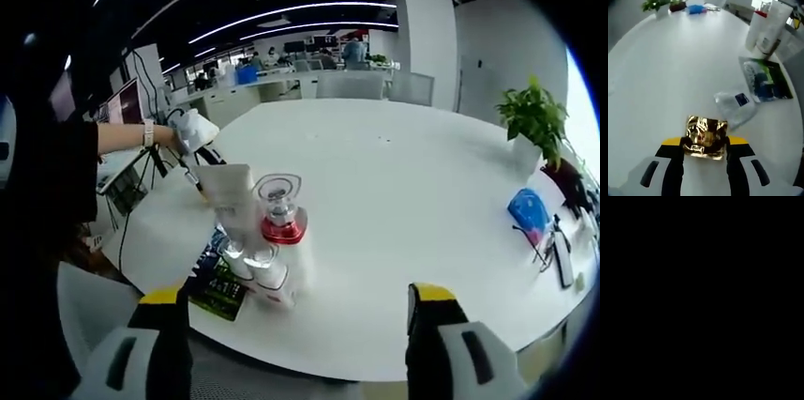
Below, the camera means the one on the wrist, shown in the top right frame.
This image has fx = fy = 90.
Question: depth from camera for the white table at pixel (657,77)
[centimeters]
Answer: 16.2

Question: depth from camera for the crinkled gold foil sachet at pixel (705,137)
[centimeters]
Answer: 10.6

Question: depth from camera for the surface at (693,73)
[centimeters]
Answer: 16.4

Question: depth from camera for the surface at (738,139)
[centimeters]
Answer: 8.8

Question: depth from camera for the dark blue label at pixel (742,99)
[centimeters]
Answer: 14.5

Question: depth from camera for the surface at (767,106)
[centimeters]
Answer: 14.1

